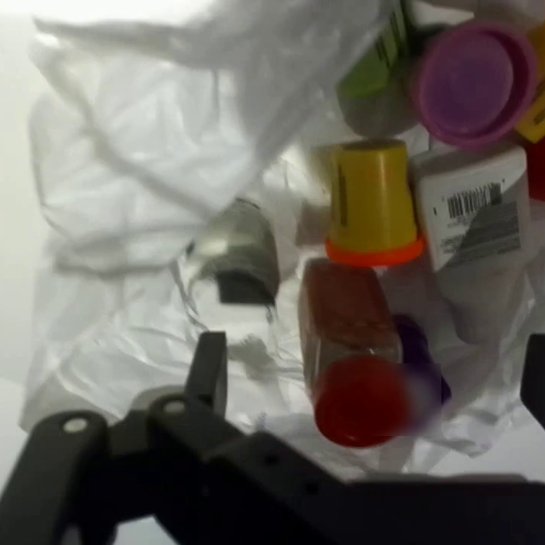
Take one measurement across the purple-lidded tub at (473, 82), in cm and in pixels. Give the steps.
Real span ~ 5.1 cm
Edge pixels: (412, 84), (535, 84)
Span in the image = 535 - 412 = 123 px
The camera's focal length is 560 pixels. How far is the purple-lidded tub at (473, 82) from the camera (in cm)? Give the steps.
Depth = focal length * real span / span in the image = 560 * 5.1 / 123 = 23.2 cm
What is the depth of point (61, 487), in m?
0.091
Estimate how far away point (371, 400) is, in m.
0.242
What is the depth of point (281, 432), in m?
0.335
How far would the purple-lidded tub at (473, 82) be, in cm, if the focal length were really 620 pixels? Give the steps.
Depth = focal length * real span / span in the image = 620 * 5.1 / 123 = 25.7 cm
